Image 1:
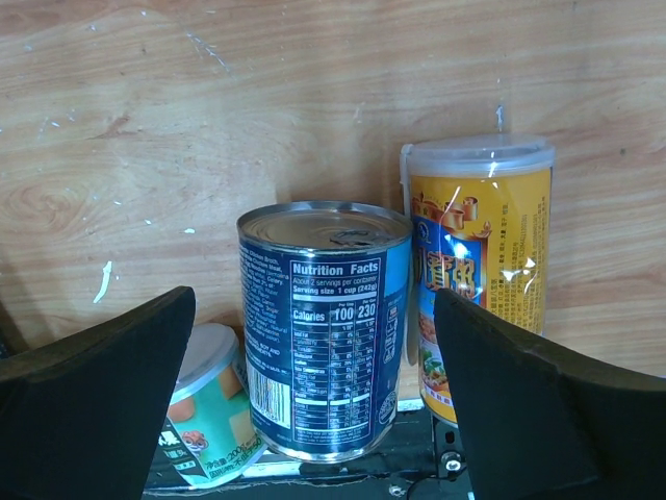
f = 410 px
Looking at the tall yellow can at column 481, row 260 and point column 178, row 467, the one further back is point column 178, row 467.
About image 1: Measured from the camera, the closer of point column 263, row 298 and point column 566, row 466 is point column 566, row 466.
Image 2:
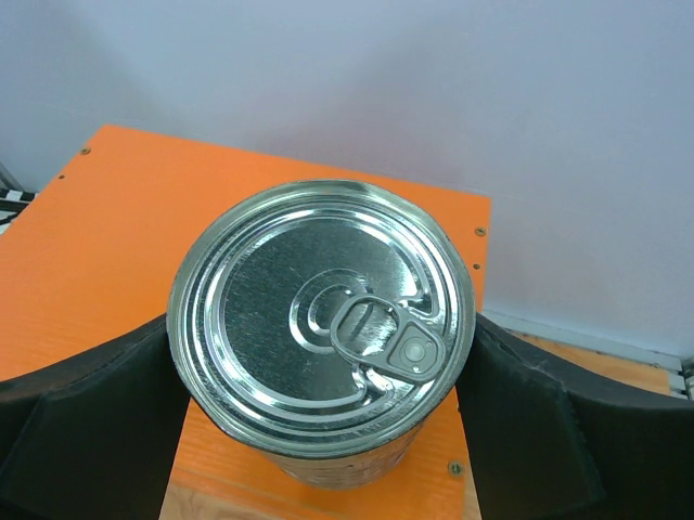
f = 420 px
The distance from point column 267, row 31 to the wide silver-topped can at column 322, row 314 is 38.7 centimetres.
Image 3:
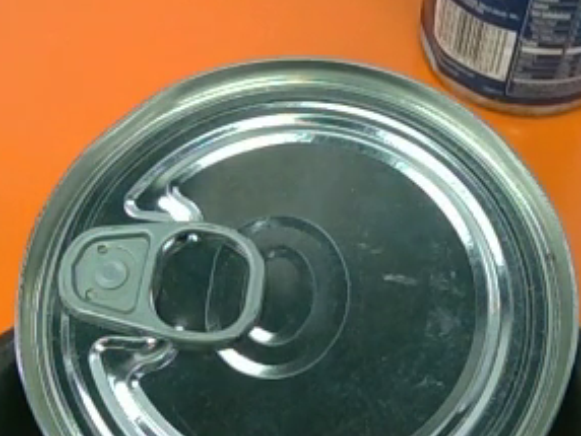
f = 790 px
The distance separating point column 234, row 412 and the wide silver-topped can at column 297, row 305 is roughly 1.8 centimetres.
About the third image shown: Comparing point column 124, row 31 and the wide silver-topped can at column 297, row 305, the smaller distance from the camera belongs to the wide silver-topped can at column 297, row 305.
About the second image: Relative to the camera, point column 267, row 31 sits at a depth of 41.1 centimetres.
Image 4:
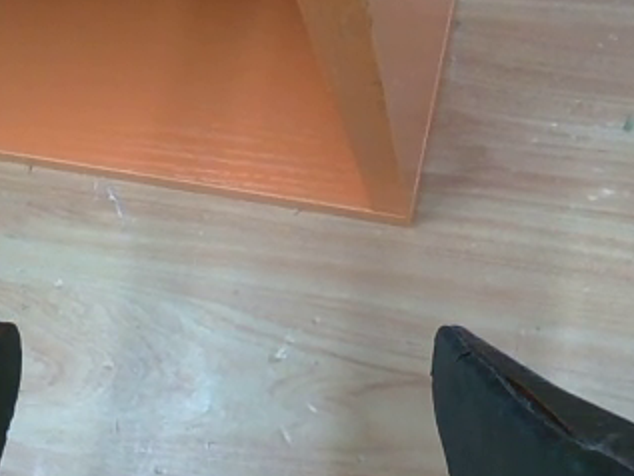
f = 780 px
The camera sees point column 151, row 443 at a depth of 26.0 centimetres.
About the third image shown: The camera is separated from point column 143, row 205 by 12.4 centimetres.
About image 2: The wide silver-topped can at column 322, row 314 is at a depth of 11.3 centimetres.
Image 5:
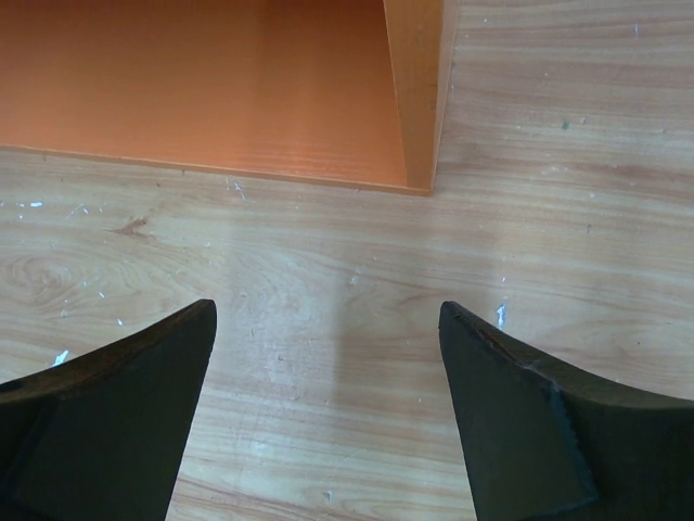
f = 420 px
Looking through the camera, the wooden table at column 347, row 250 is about 22.7 centimetres away.
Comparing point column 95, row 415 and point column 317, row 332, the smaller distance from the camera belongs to point column 95, row 415.
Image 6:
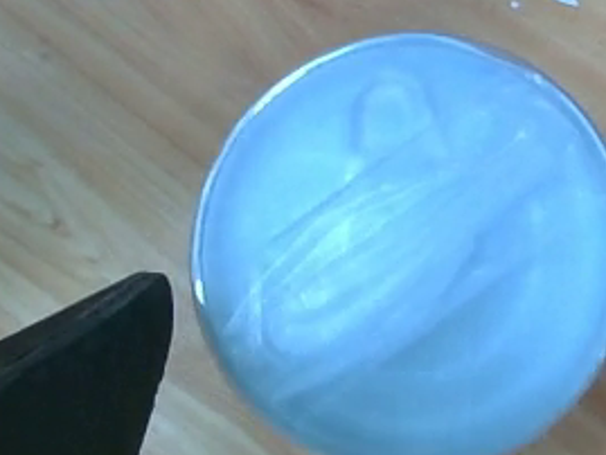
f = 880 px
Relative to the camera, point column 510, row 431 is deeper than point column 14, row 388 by 3.3 centimetres.
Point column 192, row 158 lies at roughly 24.9 centimetres from the camera.
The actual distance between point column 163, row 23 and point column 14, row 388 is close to 16.7 centimetres.
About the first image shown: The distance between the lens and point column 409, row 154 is 20.1 centimetres.
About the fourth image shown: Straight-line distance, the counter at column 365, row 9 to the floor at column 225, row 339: 16.0 centimetres.
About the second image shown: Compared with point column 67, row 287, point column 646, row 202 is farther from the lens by 16.1 centimetres.
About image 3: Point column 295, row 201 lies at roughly 12.4 centimetres from the camera.
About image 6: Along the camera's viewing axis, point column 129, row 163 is 25.3 centimetres out.
